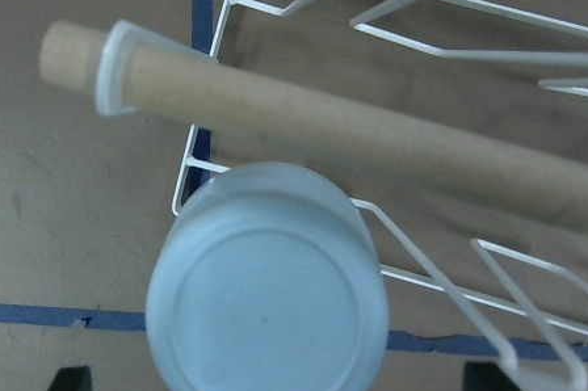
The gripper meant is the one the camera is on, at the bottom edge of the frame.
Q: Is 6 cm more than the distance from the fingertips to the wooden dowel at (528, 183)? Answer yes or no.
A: No
